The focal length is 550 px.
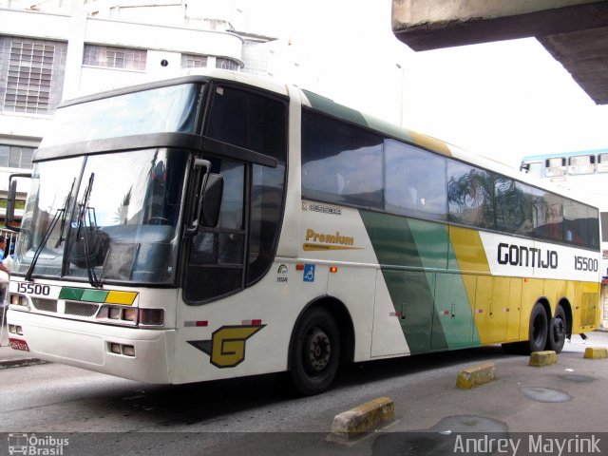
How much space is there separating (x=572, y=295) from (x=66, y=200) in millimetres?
11806

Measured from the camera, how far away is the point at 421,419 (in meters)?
5.75

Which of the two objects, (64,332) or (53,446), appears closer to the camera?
(53,446)

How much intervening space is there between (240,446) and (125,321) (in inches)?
59.8

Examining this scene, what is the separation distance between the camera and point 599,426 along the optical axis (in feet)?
19.0

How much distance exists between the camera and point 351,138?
733 centimetres

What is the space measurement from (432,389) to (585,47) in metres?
4.63

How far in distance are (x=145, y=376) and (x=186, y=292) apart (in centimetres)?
83

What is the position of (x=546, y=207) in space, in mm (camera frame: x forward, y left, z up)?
(12234, -5444, 458)

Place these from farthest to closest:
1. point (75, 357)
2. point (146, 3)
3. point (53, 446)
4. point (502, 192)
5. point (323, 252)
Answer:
point (146, 3) > point (502, 192) > point (323, 252) > point (75, 357) > point (53, 446)

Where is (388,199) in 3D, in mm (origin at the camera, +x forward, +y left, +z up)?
(7770, -1197, 413)

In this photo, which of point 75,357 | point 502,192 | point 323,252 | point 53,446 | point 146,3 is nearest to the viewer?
point 53,446

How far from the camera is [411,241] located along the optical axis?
8188 mm

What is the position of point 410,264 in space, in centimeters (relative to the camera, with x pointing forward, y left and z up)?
(816, -160, -55)

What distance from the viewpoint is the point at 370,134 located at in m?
7.66

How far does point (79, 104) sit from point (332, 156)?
3.10 m

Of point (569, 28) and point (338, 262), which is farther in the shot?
point (338, 262)

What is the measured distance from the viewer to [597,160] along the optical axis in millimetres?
29406

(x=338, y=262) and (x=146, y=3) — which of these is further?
(x=146, y=3)

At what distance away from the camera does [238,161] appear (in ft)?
18.7

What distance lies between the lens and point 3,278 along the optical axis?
9.77 m

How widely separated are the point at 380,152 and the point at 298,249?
2263mm

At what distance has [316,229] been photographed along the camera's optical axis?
6.60m
